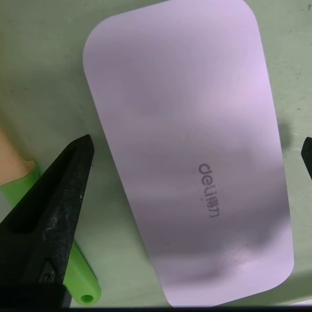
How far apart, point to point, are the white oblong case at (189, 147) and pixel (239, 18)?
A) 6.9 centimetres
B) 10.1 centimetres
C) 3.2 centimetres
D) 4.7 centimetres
D) 4.7 centimetres
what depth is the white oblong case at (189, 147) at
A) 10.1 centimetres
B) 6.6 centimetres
A) 10.1 centimetres
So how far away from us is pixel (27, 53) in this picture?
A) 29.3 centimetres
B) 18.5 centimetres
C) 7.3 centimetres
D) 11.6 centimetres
D) 11.6 centimetres
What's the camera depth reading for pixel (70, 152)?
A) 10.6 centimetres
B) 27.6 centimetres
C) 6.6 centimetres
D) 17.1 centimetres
A) 10.6 centimetres
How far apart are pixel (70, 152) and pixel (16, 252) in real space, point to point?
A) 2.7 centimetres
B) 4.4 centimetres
B) 4.4 centimetres
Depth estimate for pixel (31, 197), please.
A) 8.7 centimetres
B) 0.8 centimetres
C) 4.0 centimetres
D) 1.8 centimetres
A) 8.7 centimetres
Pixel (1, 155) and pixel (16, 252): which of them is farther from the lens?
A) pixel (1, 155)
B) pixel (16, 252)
A) pixel (1, 155)
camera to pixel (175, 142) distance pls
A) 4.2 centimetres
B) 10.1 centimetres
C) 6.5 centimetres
B) 10.1 centimetres
